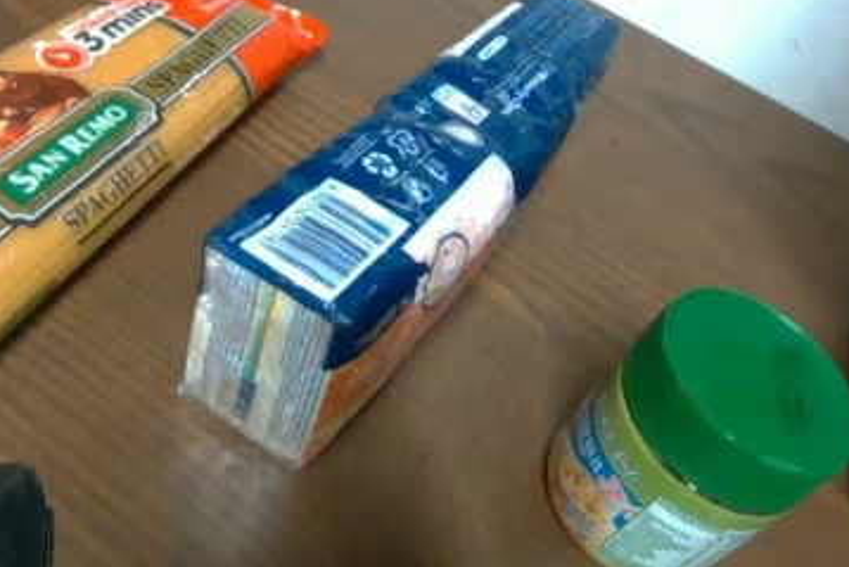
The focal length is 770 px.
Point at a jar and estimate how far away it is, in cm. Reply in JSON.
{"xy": [696, 447], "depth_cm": 21.5}
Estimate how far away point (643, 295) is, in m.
0.37
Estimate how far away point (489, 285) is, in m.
0.34
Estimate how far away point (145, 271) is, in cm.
28.6
